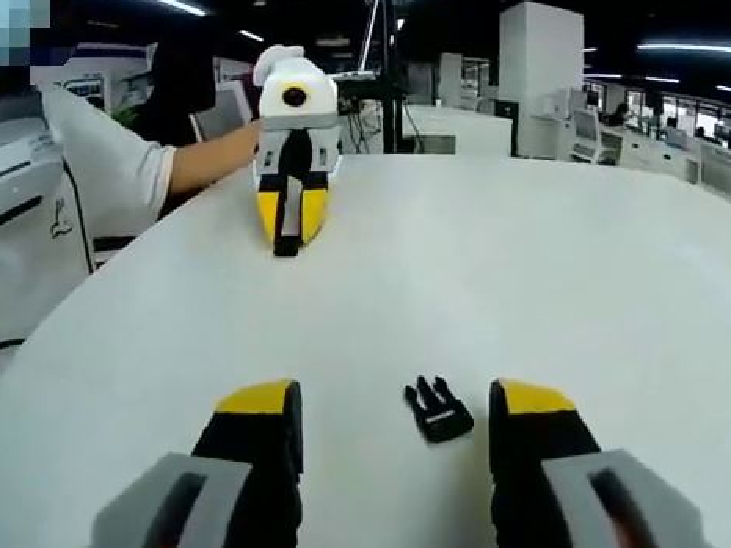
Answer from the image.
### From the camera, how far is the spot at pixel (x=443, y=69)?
16.1 feet

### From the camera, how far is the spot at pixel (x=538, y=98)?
12.2 feet

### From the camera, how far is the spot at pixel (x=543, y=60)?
11.3 feet

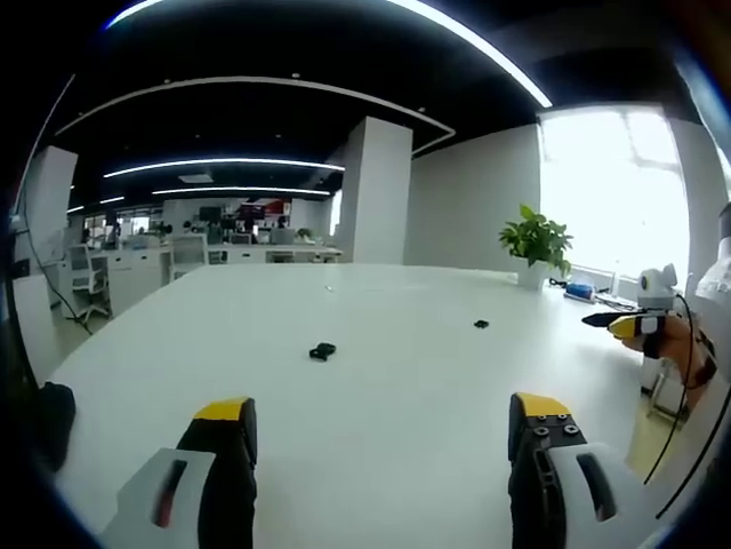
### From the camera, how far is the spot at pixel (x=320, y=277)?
2.4 feet

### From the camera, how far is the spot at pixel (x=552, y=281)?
3.8 feet

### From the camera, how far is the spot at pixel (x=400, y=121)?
9.2 feet

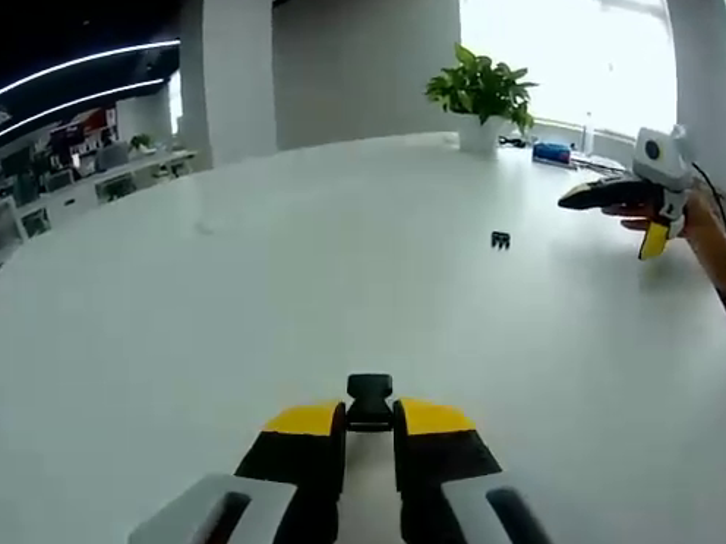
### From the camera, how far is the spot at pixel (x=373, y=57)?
7.6 feet

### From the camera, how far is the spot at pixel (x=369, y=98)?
8.4 feet

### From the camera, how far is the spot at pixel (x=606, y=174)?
2.5 feet

